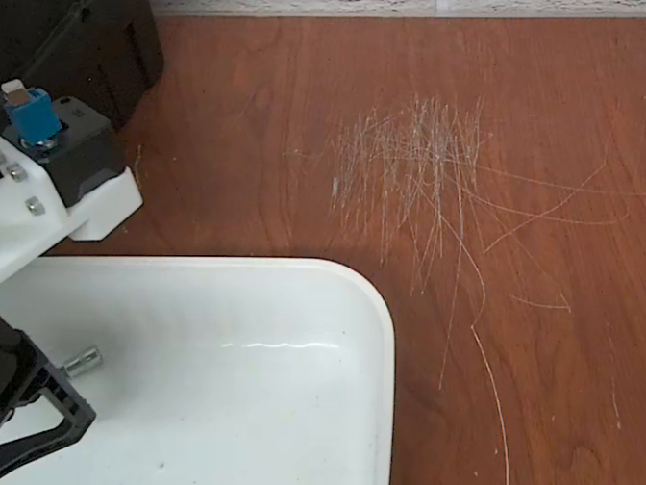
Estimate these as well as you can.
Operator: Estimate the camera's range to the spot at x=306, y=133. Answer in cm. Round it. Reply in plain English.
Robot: I'd estimate 53 centimetres.
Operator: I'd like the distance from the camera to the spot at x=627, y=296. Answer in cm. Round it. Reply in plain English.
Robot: Somewhere near 41 centimetres.
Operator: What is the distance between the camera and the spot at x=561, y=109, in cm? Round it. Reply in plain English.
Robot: Approximately 52 centimetres.
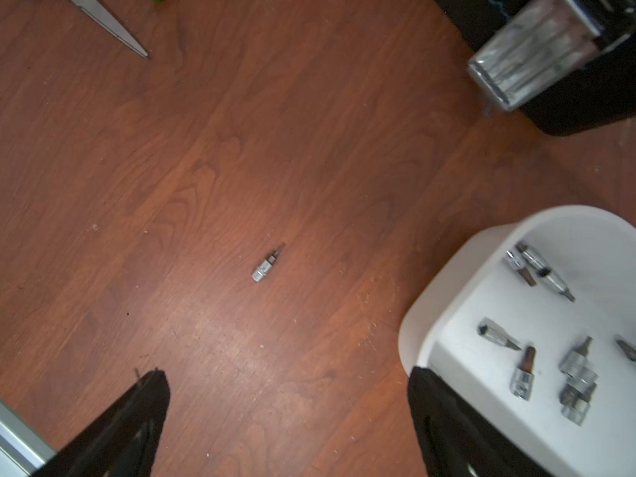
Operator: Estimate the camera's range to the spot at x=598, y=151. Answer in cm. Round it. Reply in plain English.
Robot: I'd estimate 25 centimetres.
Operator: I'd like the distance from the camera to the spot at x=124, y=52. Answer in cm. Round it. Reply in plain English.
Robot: Somewhere near 21 centimetres.
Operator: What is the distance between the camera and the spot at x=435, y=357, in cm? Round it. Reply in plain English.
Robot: Approximately 24 centimetres.
